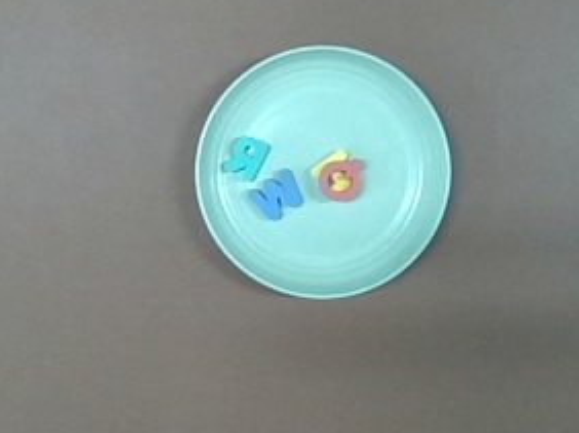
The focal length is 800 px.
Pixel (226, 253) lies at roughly 63.4 cm from the camera.
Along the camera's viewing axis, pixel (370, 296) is 67.1 cm out.
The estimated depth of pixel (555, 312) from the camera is 68.1 cm.
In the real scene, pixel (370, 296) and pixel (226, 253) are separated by 12.7 cm, point to point.
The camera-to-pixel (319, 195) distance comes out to 65.7 cm.
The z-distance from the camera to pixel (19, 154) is 64.4 cm.
